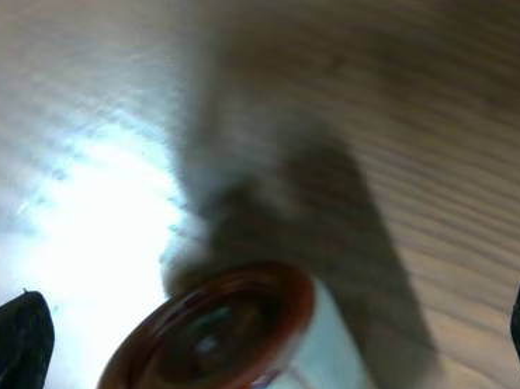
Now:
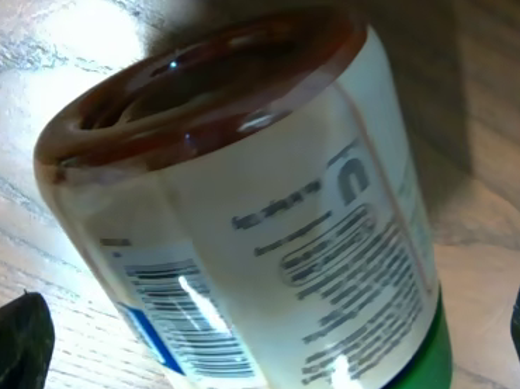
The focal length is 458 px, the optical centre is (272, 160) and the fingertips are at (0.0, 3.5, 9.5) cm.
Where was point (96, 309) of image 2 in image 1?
out of view
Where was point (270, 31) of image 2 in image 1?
[254, 280]
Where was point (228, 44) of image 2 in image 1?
[224, 287]
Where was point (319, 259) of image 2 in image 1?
out of view
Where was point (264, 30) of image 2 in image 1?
[251, 277]
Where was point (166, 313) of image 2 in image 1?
out of view
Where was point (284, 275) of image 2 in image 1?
out of view
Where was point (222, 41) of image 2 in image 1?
[219, 285]
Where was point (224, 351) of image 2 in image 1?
out of view
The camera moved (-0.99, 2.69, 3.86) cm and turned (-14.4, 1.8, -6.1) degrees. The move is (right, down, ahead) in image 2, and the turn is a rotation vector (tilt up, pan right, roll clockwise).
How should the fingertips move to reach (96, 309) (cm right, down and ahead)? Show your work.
Match in image 1: out of view, so can't triangulate
Depth ≈ 15.9 cm
Right of the camera = (x − centre x) × depth / focal length = (96 − 272) × 15.9 / 458 = -6.1 cm
Down from the camera = (y − centre y) × depth / focal length = (309 − 160) × 15.9 / 458 = 5.2 cm
From the fingertips = (right, down, depth) − fingertips = (-6.1, 5.2, 15.9) − (0.0, 3.5, 9.5) = (-6.1, 1.7, 6.4) cm
Would the fingertips close on that exact spot? no
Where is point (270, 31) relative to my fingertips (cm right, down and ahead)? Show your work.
Match in image 1: (254, 280)
Lens distortion: small
Without the rotation = (254, 280) rotated by (14.4, -1.8, 6.1) degrees = (234, 159)
Shift in y = 159 − 31 = 128 px
Pixels from centre = 159 − 160 = -1 px
Depth = (focal length × move down − pixels from centre × move ahead) / shift = (458 × 2.69 − (-1) × 3.86) / 128 = (1232.02 − (-3.86)) / 128 = 1235.88 / 128 = 9.7 cm
Right of the camera = (x − centre x) × depth / focal length = (270 − 272) × 9.7 / 458 = 0.0 cm
Down from the camera = (y − centre y) × depth / focal length = (31 − 160) × 9.7 / 458 = -2.7 cm
From the fingertips = (right, down, depth) − fingertips = (0.0, -2.7, 9.7) − (0.0, 3.5, 9.5) = (0.0, -6.2, 0.2) cm
Would the fingertips close on that exact spot? no
